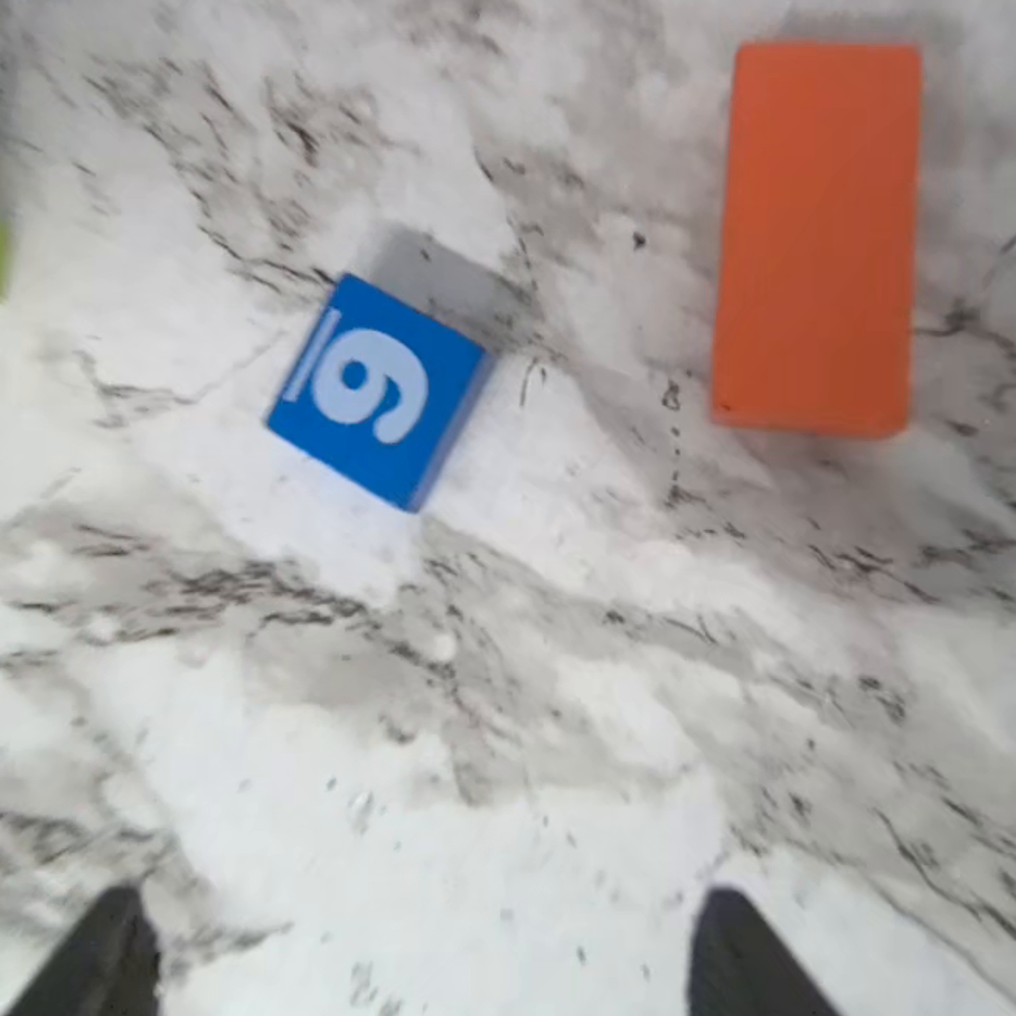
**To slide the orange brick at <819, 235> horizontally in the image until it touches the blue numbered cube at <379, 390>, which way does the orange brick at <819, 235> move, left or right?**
Left.

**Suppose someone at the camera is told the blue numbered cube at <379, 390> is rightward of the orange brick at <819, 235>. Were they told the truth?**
No.

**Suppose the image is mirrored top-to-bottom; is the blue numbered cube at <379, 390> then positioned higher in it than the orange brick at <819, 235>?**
Yes.

